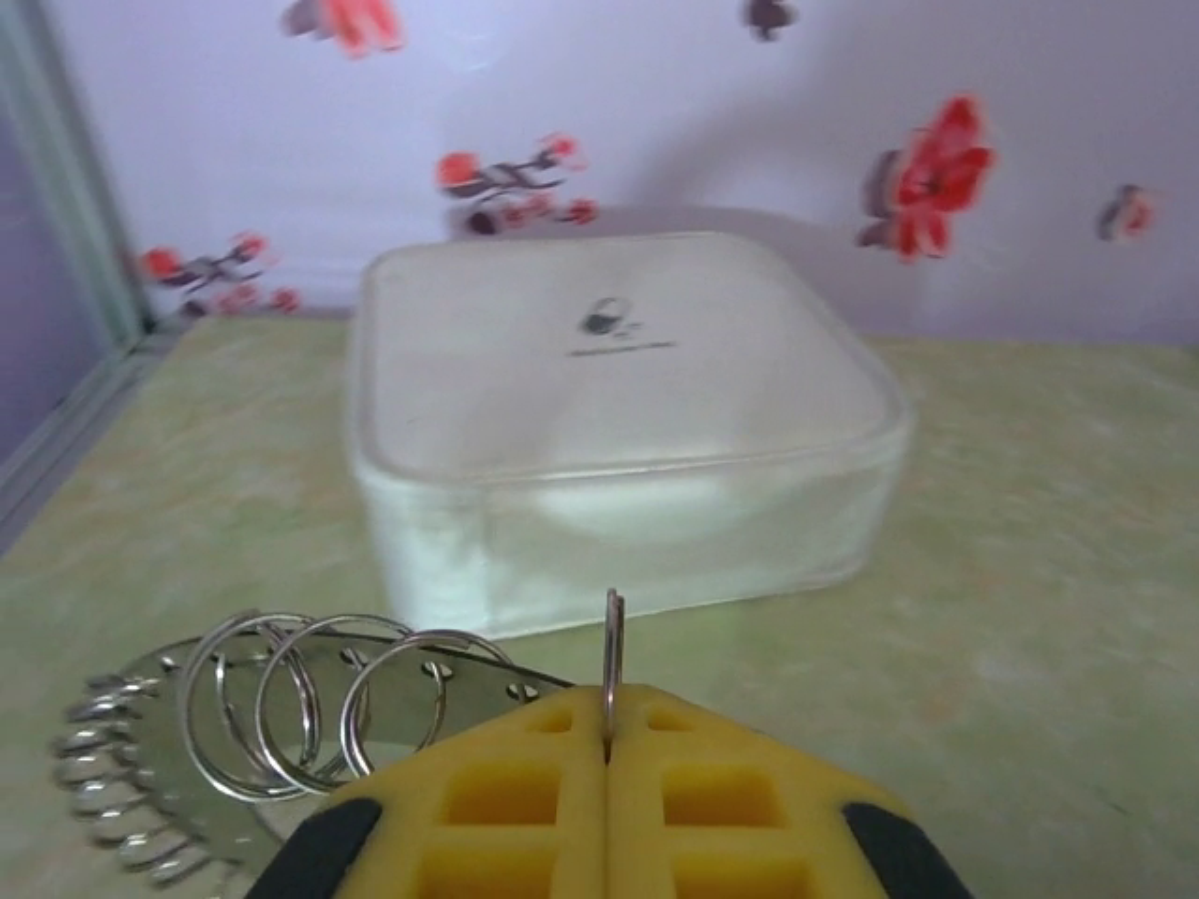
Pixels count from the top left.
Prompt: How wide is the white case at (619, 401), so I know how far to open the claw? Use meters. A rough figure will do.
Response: 0.25 m

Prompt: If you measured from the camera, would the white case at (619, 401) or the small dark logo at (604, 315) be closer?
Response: The white case

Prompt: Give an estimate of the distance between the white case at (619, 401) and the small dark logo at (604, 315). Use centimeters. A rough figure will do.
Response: 8 cm

